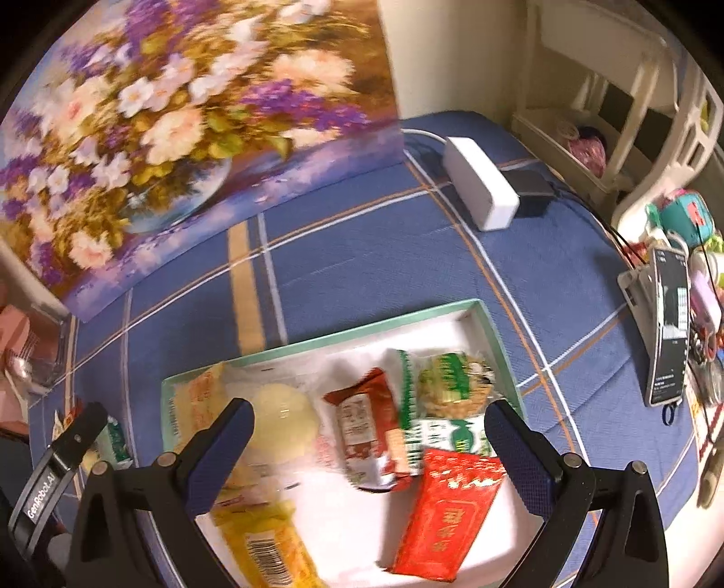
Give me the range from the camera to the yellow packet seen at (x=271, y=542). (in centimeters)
about 13.4 centimeters
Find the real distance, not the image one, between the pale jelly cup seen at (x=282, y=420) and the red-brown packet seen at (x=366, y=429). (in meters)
about 0.057 meters
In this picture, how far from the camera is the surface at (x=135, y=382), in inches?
about 9.7 inches
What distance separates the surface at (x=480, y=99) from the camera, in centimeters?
about 33.6 centimeters
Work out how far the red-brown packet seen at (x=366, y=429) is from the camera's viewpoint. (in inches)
about 6.4 inches
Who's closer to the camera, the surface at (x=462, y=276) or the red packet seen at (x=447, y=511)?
the red packet seen at (x=447, y=511)
